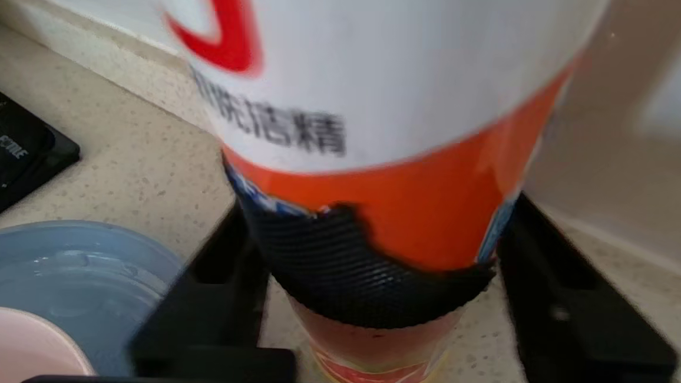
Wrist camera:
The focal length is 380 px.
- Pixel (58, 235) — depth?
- about 17.7 centimeters
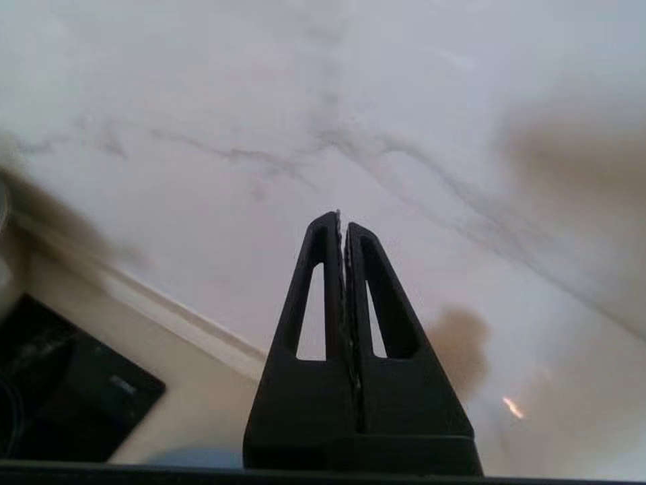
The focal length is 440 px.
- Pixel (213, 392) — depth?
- about 44.3 centimeters
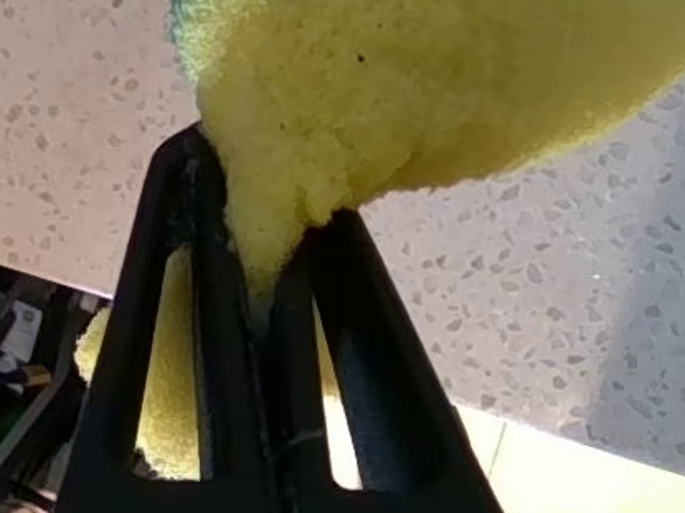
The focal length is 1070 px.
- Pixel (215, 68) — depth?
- about 10.9 centimeters
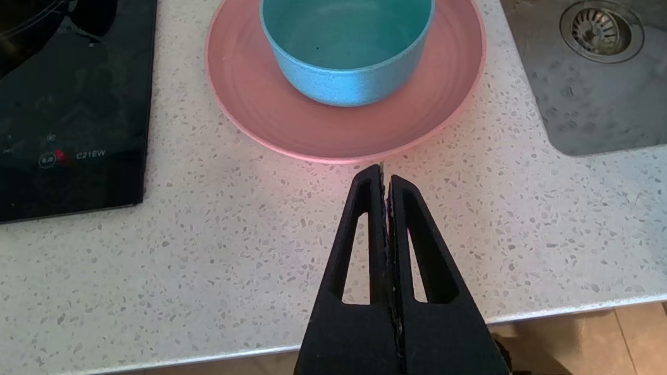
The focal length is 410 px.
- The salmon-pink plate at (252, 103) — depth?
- about 27.9 centimeters
